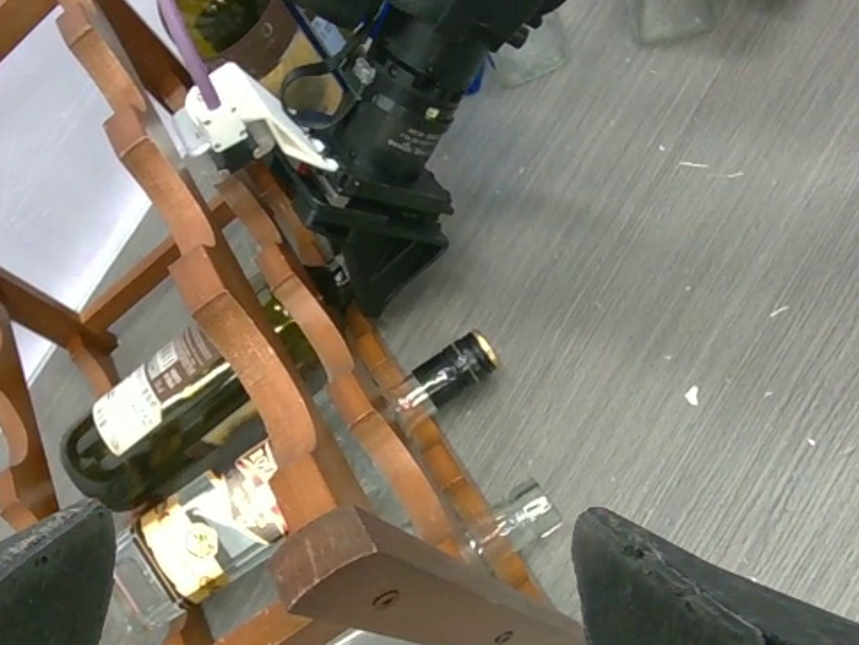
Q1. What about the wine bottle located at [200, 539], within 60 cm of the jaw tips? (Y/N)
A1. Y

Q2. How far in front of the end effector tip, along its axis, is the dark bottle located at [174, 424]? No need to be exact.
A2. 24 cm

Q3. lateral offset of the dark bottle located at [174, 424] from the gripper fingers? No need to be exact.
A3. left 11 cm

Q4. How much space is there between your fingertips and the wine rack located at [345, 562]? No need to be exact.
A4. 4 cm

